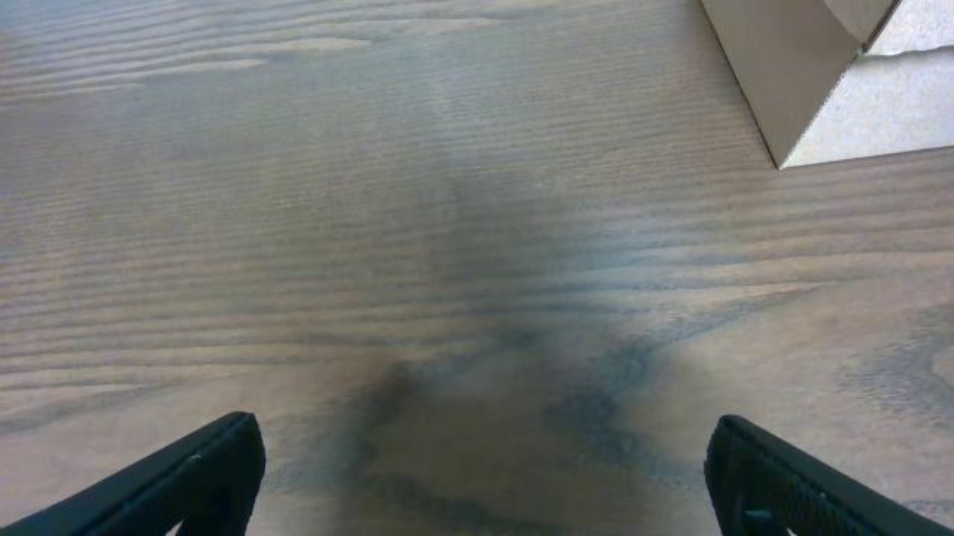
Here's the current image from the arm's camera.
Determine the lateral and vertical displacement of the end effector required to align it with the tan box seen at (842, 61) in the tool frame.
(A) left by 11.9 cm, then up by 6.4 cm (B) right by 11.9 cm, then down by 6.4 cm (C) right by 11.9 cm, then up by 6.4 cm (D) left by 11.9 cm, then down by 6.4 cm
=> C
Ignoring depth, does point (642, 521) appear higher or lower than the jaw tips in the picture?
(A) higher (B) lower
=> B
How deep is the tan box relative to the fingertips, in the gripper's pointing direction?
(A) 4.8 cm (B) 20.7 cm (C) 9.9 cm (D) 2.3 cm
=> C
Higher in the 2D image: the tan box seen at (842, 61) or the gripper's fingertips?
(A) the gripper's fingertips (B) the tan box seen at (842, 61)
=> B
